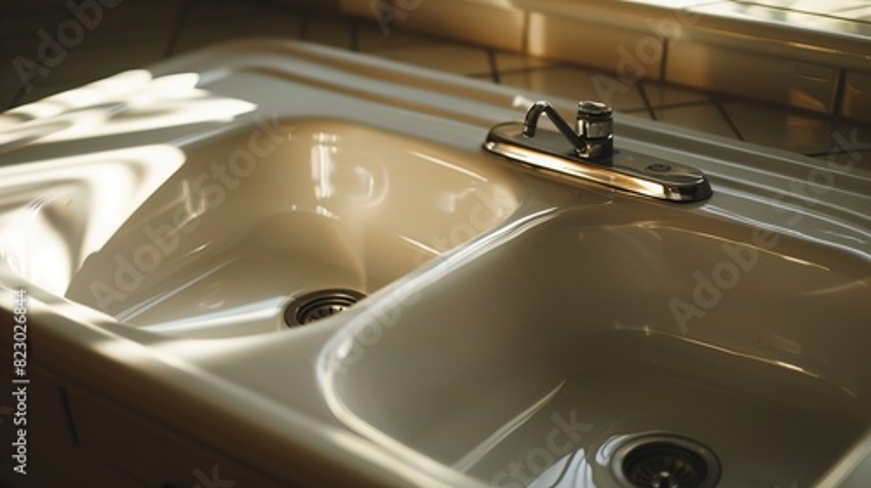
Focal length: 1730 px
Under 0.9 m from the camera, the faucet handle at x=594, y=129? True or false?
false
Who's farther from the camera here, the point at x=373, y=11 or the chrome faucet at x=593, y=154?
the point at x=373, y=11
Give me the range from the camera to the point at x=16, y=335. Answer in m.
1.68 m
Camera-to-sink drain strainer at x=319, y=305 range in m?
2.06 m
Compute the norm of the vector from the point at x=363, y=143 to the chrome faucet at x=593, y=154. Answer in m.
0.31 m
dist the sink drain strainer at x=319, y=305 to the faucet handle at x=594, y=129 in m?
0.40 m
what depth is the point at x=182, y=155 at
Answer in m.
2.05 m
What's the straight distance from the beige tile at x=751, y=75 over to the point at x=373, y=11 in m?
0.60 m
